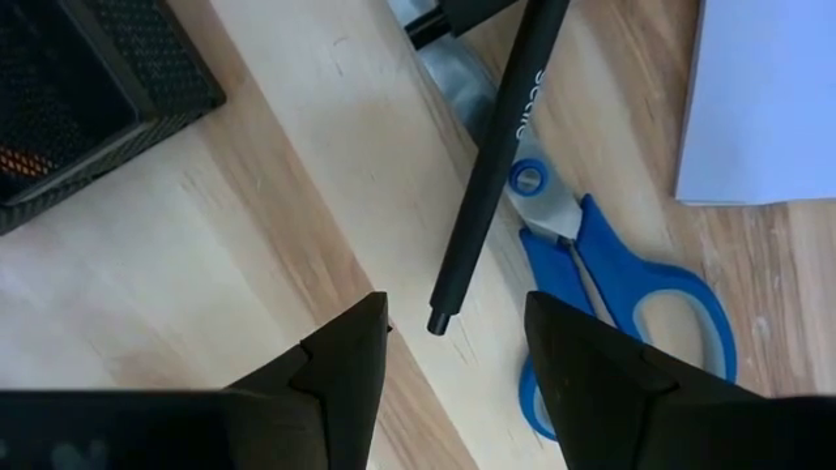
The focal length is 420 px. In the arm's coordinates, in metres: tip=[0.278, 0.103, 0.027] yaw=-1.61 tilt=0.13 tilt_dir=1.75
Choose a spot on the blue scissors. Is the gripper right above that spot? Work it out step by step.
Blue scissors: pixel (567, 233)
Spot straight below the gripper: (462, 283)
Gap right in the picture ≈ 0.032 m
Gap up in the picture ≈ 0.011 m
Picture right, in the arm's axes = (cos(yaw), sin(yaw)) = (cos(-1.61), sin(-1.61)) = (-0.039, -0.999)
Picture up, in the arm's axes = (-sin(yaw), cos(yaw)) = (0.999, -0.039)
Move = gap right * picture right + gap up * picture up = 0.032 * (-0.039, -0.999) + 0.011 * (0.999, -0.039) = (0.010, -0.032) m
Target = tip + move = (0.278, 0.103) + (0.010, -0.032) = (0.288, 0.071) m
Distance to move = sqrt(0.010^2 + (-0.032)^2) = 0.034 m
Lined up (within 0.02 m)? 0.034 >= 0.02, so no
